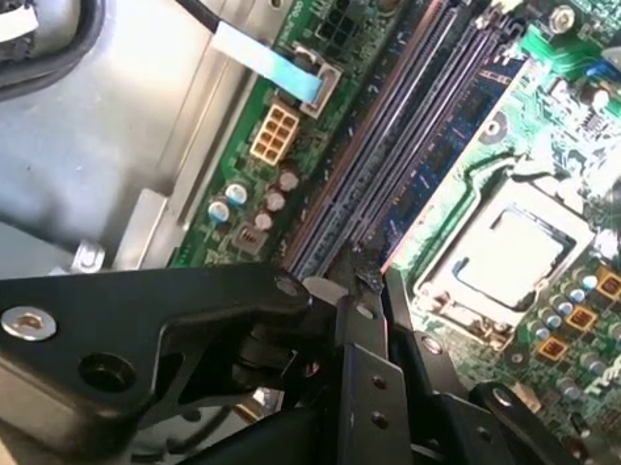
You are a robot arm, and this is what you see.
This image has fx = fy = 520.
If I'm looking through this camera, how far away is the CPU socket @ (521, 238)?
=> Approximately 8.1 in
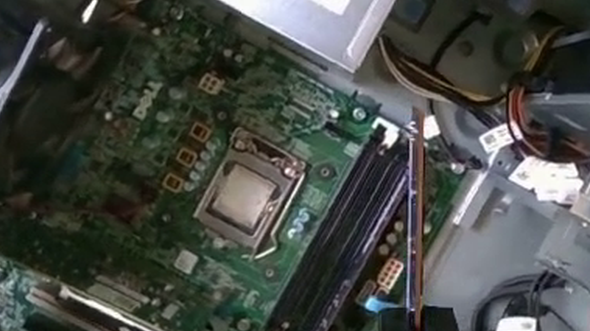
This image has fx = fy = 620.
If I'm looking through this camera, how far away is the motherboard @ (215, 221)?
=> Approximately 15.5 in
